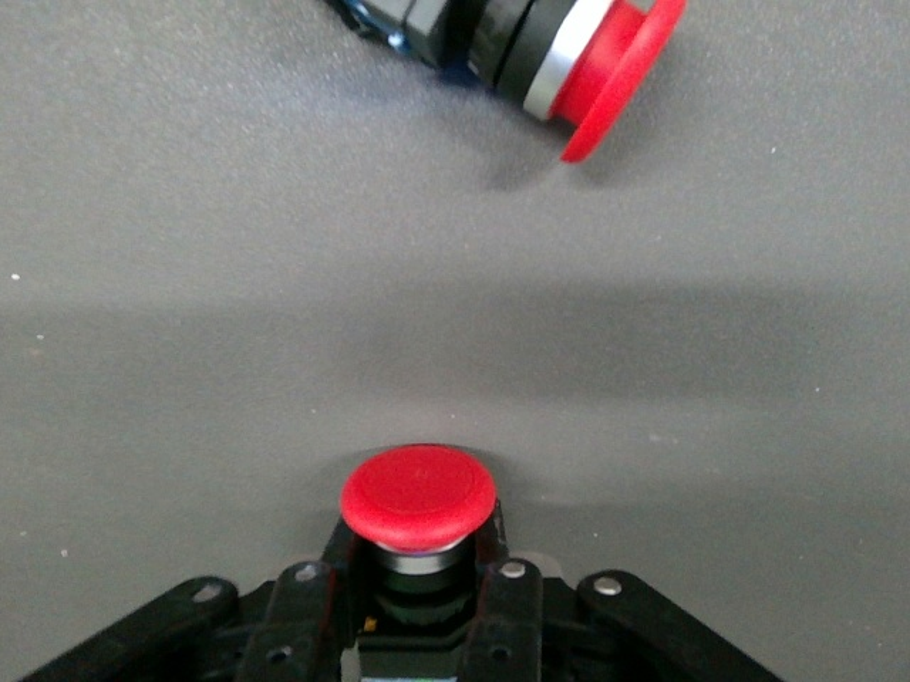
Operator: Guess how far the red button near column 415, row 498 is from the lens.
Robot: It's 13.5 centimeters away.
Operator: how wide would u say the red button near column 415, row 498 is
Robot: About 3.8 centimeters across.
